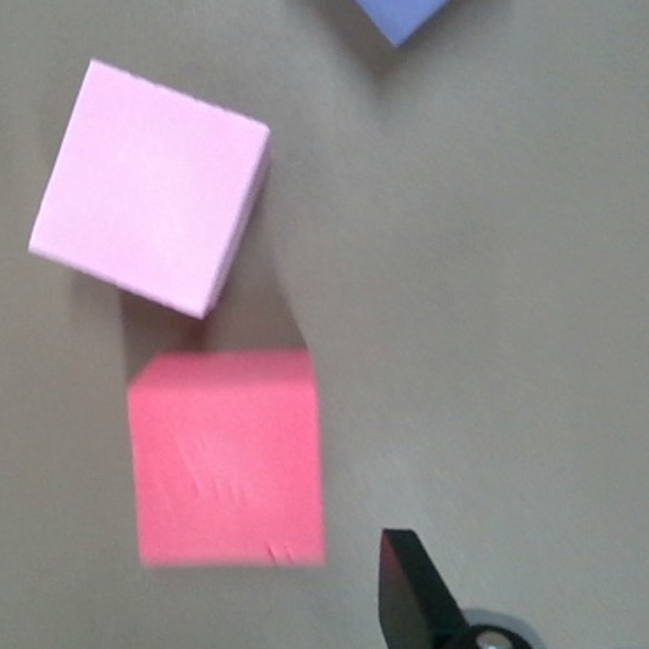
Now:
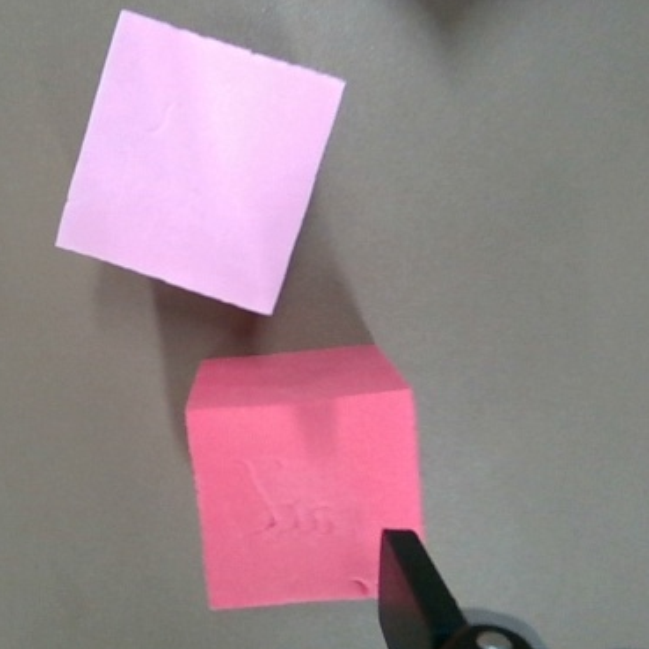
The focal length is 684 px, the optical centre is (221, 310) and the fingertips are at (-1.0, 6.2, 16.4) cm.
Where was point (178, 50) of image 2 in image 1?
[135, 94]
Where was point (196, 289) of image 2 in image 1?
[139, 290]
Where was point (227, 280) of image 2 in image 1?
[165, 284]
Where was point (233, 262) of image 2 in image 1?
[170, 269]
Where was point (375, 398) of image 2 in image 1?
[285, 390]
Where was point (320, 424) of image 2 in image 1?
[239, 410]
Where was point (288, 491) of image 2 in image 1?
[210, 467]
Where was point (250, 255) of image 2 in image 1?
[185, 264]
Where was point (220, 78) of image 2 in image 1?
[169, 119]
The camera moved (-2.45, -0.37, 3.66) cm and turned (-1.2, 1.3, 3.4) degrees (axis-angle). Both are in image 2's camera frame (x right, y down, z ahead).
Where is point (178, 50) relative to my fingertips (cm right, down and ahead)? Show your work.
Match in image 1: (135, 94)
Lens distortion: small
Without the rotation = (135, 94) rotated by (1.2, -1.3, -3.4) degrees = (105, 83)
Shift in x = 105 - 178 = -73 px
Pixels from centre = 105 - 221 = -116 px
Depth = (focal length * move right - pixels from centre * move ahead) / shift = (684 * (-2.45) - (-116) * 3.66) / (-73) = (-1675.8 - (-424.56)) / (-73) = -1251.24 / (-73) = 17.1 cm
Right of the camera = (x - centre x) * depth / focal length = (178 - 221) * 17.1 / 684 = -1.1 cm
Down from the camera = (y - centre y) * depth / focal length = (50 - 310) * 17.1 / 684 = -6.5 cm
Offset = (right, down, depth) - fingertips = (-1.1, -6.5, 17.1) - (-1.0, 6.2, 16.4) = (-0.1, -12.7, 0.7) cm
Would closing now pinch that exact spot? no
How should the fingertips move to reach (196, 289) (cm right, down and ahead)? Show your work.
Match in image 1: (139, 290)
Lens distortion: small
Without the rotation = (139, 290) rotated by (1.2, -1.3, -3.4) degrees = (122, 281)
Shift in x = 122 - 196 = -74 px
Pixels from centre = 122 - 221 = -99 px
Depth = (focal length * move right - pixels from centre * move ahead) / shift = (684 * (-2.45) - (-99) * 3.66) / (-74) = (-1675.8 - (-362.34)) / (-74) = -1313.46 / (-74) = 17.7 cm
Right of the camera = (x - centre x) * depth / focal length = (196 - 221) * 17.7 / 684 = -0.6 cm
Down from the camera = (y - centre y) * depth / focal length = (289 - 310) * 17.7 / 684 = -0.5 cm
Offset = (right, down, depth) - fingertips = (-0.6, -0.5, 17.7) - (-1.0, 6.2, 16.4) = (0.4, -6.7, 1.3) cm
Would closing now pinch that exact spot? no
